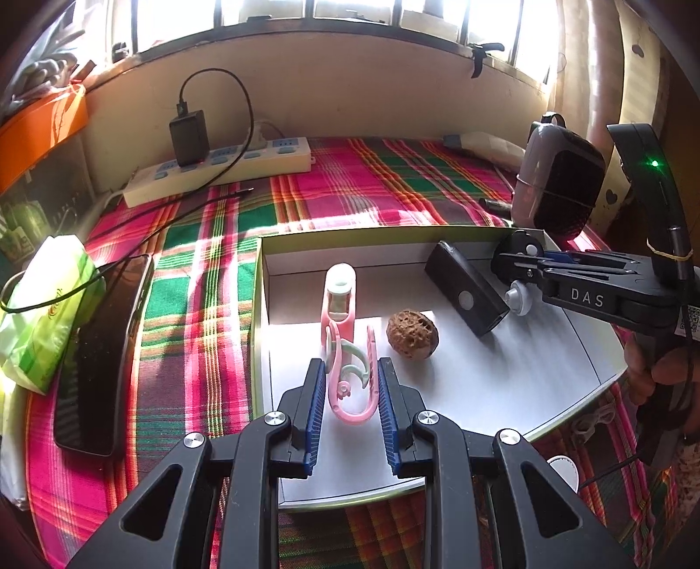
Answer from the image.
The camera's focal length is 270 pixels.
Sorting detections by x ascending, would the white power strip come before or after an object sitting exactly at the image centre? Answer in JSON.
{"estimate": "before"}
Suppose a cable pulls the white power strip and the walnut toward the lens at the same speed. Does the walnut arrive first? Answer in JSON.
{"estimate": "yes"}
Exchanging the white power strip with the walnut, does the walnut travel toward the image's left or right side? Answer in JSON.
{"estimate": "left"}
